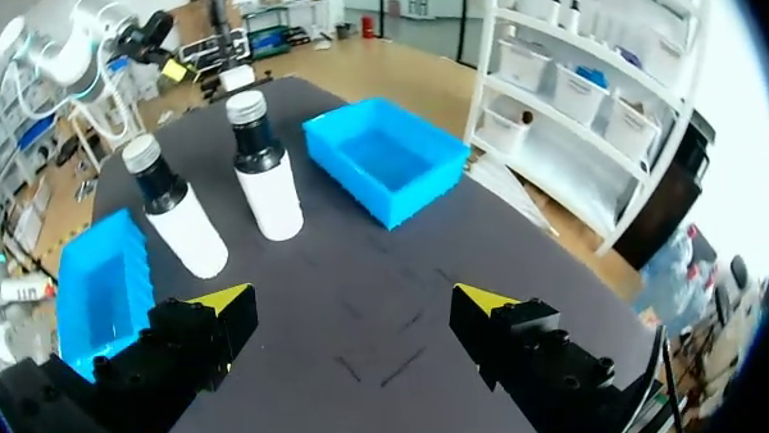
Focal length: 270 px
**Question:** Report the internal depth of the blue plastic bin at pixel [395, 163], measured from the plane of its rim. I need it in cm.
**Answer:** 6.7 cm

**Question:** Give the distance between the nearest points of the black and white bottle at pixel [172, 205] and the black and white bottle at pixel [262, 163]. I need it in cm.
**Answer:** 5.0 cm

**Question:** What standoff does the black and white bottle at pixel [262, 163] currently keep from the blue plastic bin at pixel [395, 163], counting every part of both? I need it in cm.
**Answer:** 7.7 cm

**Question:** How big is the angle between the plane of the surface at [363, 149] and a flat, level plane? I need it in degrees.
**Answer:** 2°

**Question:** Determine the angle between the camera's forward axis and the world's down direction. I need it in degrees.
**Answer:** 40°

